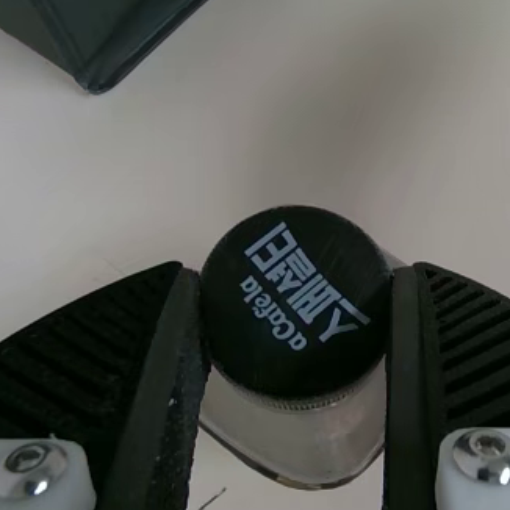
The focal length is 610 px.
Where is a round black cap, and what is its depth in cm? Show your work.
Location: (296, 283)
Edges: (295, 207), (295, 399)
Apparent size = 399 - 207 = 192 px
True size ~ 3.9 cm
Distance = focal length * true size / apparent size = 610 * 3.9 / 192 = 12.4 cm
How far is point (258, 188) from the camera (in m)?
0.31
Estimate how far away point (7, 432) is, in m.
0.08
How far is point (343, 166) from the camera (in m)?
0.32
